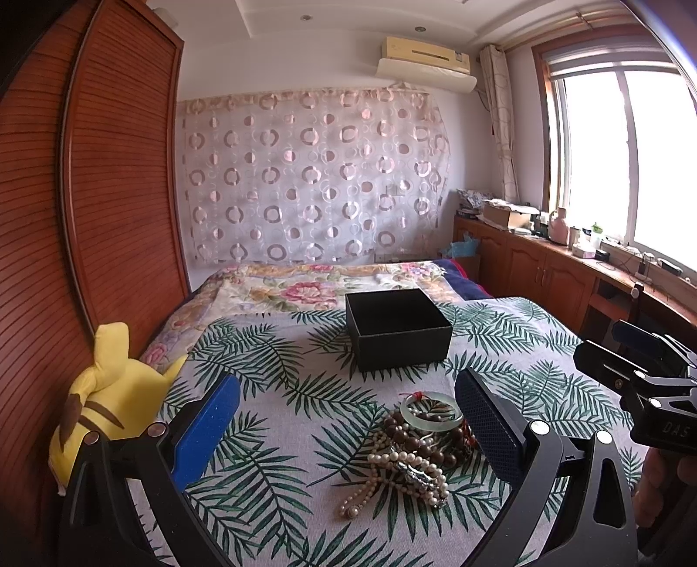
farther target (the bed at (270, 418), the point at (530, 210)):
The point at (530, 210).
farther target (the point at (301, 368), the point at (469, 383)):
The point at (301, 368).
camera range to the point at (323, 192):
2.0 metres.
real distance the point at (530, 210) to the bed at (270, 418):
2.1 metres.
camera range to the point at (384, 192):
2.1 metres.
